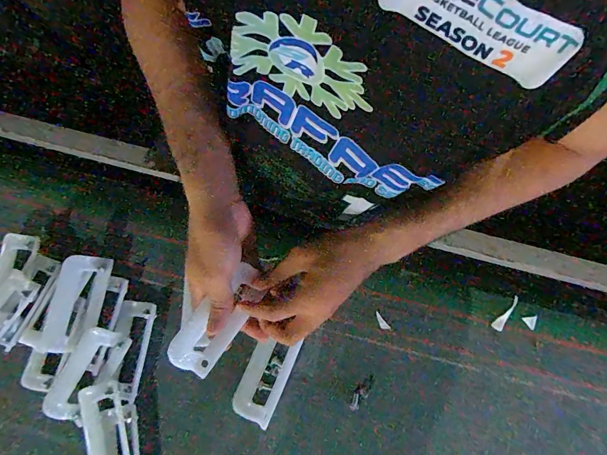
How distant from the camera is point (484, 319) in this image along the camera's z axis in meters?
0.522

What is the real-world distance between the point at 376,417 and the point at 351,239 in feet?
0.867

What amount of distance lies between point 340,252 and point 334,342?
0.599 feet

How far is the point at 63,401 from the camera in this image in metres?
0.472

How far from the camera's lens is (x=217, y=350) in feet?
1.329

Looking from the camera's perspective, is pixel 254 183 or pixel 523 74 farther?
pixel 254 183

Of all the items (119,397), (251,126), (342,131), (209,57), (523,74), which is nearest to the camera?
(523,74)

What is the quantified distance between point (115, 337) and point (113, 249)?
0.116 m

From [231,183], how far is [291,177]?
0.206 feet

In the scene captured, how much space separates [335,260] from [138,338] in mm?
291

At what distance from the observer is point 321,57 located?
0.248 meters

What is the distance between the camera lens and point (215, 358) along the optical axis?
15.95 inches

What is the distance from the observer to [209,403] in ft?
1.666

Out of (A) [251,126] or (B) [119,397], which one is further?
(B) [119,397]

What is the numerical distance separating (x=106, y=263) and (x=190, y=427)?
240mm

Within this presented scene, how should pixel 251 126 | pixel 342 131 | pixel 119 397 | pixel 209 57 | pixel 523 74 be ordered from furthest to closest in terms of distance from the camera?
1. pixel 119 397
2. pixel 251 126
3. pixel 209 57
4. pixel 342 131
5. pixel 523 74

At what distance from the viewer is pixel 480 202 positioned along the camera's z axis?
14.87 inches

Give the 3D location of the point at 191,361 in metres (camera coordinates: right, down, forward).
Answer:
(-0.116, 0.138, 0.396)

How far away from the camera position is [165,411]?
49.5cm

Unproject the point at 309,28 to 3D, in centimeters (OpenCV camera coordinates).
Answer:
(0.4, -12.8, 23.2)

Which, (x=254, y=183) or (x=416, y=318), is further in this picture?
(x=416, y=318)

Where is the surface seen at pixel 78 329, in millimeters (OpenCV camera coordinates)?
(-286, 129, 483)

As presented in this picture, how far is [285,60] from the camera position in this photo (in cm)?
26.7
